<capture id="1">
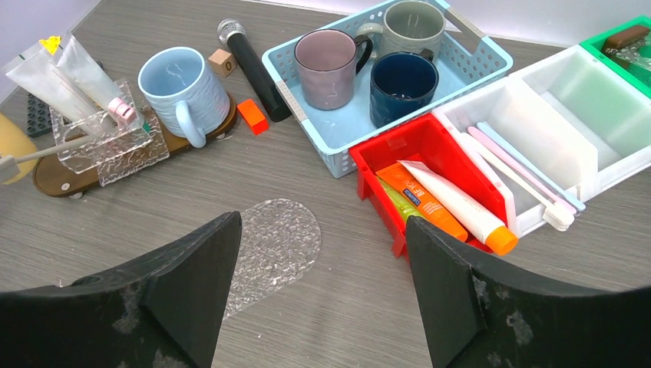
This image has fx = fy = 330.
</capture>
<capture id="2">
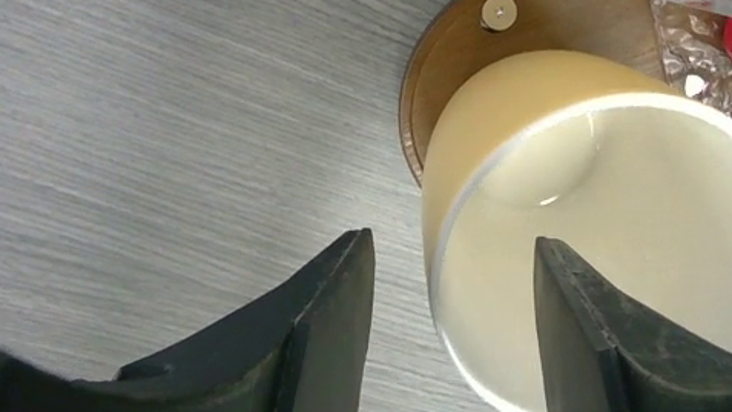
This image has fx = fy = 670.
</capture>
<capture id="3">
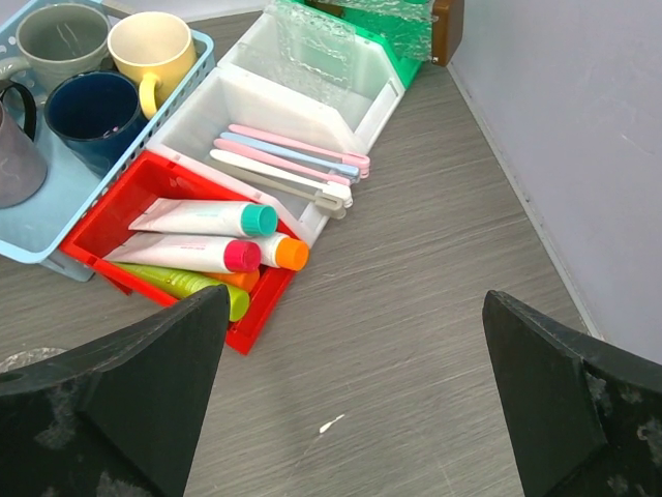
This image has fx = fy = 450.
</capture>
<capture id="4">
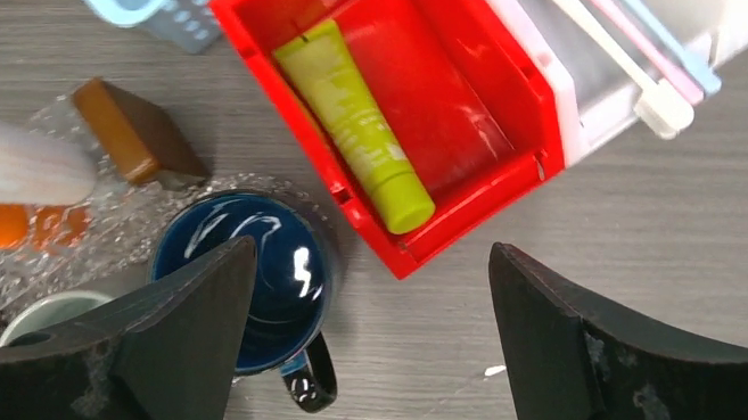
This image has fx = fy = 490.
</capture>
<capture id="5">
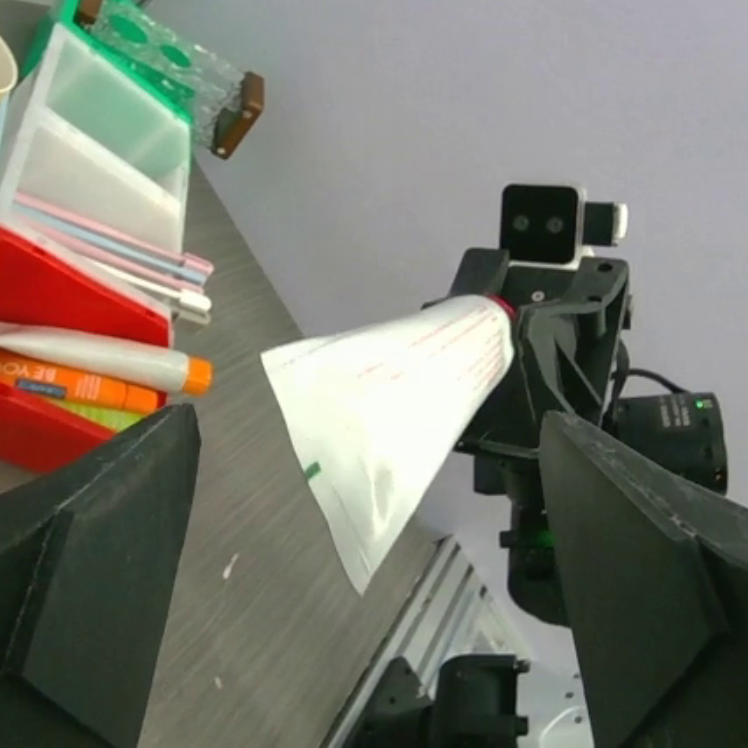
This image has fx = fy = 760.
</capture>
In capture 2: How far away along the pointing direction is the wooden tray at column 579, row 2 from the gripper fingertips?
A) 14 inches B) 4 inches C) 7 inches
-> B
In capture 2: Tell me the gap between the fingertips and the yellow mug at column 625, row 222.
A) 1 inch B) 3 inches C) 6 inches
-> B
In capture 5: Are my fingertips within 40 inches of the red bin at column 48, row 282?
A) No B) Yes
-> B
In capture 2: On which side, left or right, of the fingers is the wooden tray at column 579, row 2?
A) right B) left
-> A
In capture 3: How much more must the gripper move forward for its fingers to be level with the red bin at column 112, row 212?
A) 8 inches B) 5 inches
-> A
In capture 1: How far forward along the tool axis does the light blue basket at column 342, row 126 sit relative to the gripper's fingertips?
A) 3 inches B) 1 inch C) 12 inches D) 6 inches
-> C
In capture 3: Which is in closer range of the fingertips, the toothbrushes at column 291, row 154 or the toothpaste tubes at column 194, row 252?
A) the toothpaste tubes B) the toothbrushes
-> A
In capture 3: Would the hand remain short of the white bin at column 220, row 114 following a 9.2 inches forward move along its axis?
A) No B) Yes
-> B
